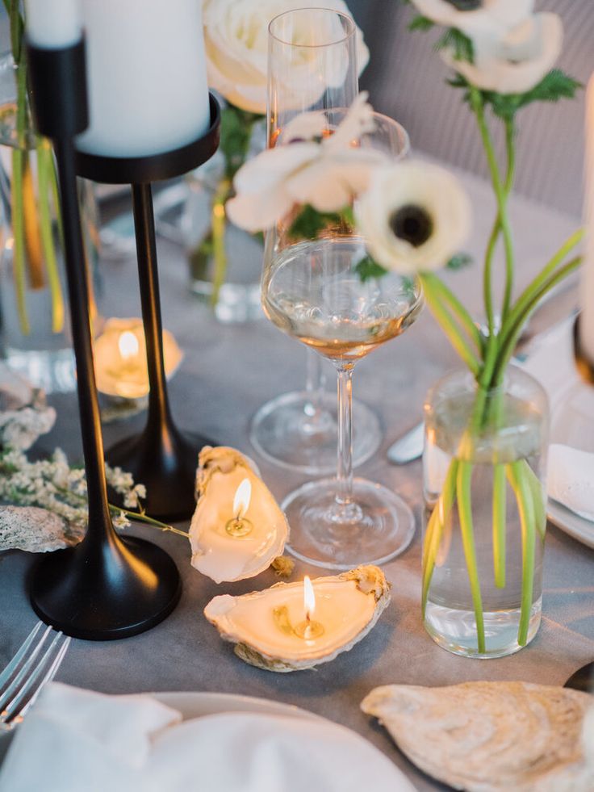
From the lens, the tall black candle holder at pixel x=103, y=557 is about 32.4 inches away.
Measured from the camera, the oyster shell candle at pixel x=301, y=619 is 31.0 inches away.
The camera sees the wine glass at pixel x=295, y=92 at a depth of 31.2 inches.
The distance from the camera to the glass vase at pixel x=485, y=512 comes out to 29.8 inches.
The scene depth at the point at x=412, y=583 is 33.6 inches.
